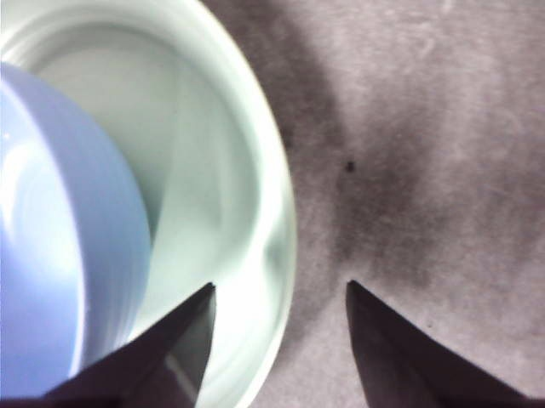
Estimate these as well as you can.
Q: Given 210 mm, is the spot at <523, 150> nearer the camera than that? (yes/no)
A: yes
Q: In this picture, how far from the camera is the spot at <300, 201>? Reply in plain English.
A: I'd estimate 140 mm.
Q: For the spot at <104, 29> and the spot at <129, 354>, how much farther from the camera is the first? Reply in plain English.
A: 81 mm.
Q: How far back from the lens is the spot at <105, 254>? Reply in plain English.
A: Around 101 mm.
Q: The spot at <118, 19> is how far from the camera? Reply in plain English.
A: Depth: 158 mm.
